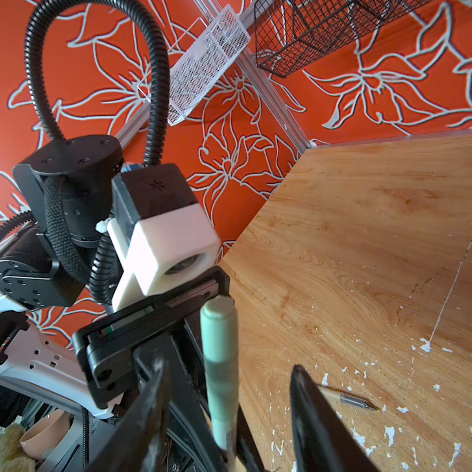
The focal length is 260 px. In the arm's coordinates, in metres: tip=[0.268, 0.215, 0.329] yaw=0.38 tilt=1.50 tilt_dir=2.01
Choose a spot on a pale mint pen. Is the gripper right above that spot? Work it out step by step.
Pale mint pen: pixel (218, 317)
Going straight down, the gripper lands at: (226, 379)
Error right in the picture ≈ 0.013 m (measured in the arm's xy plane; from this camera angle, the point appears left of the landing spot)
Error up in the picture ≈ 0.006 m
Picture right, in the arm's axes = (cos(yaw), sin(yaw)) = (cos(0.38), sin(0.38)) = (0.929, 0.371)
Picture up, in the arm's axes = (-sin(yaw), cos(yaw)) = (-0.371, 0.929)
Move = error right * picture right + error up * picture up = 0.013 * (0.929, 0.371) + 0.006 * (-0.371, 0.929) = (0.010, 0.010) m
Target = tip + move = (0.268, 0.215) + (0.010, 0.010) = (0.278, 0.225) m
Distance to move = sqrt(0.010^2 + 0.010^2) = 0.014 m
Lined up (within 0.02 m)? 0.014 < 0.02, so yes
